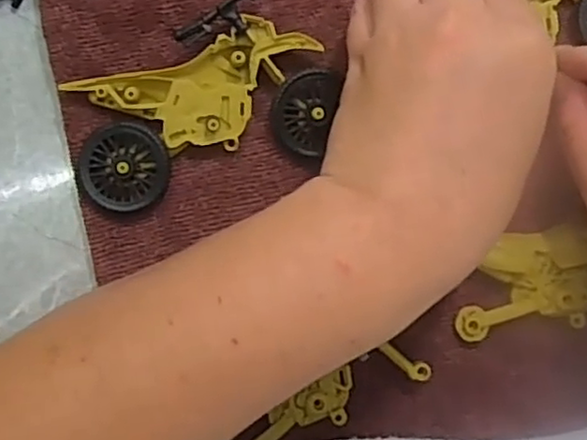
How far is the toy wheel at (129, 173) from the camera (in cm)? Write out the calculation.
Opposite edges: (76, 167), (171, 167)
Actual span ≈ 4.0 cm
Span in pixels = 171 − 76 = 95 px
Focal length ≈ 650 px
Depth = focal length × actual span / span in pixels = 650 × 4.0 / 95 = 27.4 cm
